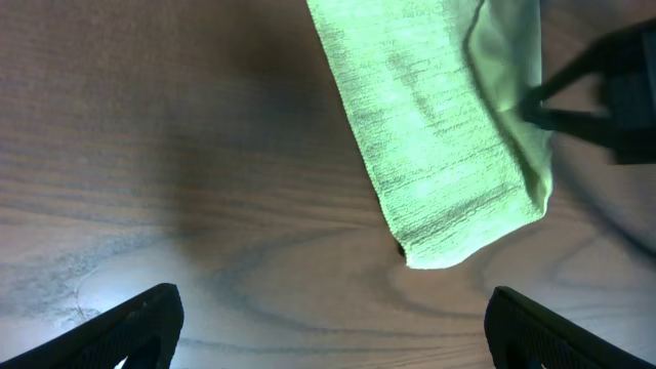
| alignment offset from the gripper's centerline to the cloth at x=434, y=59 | 8.7 centimeters right / 4.4 centimeters up. |
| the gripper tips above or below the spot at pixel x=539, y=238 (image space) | Below. |
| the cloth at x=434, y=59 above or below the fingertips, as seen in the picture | Above. |
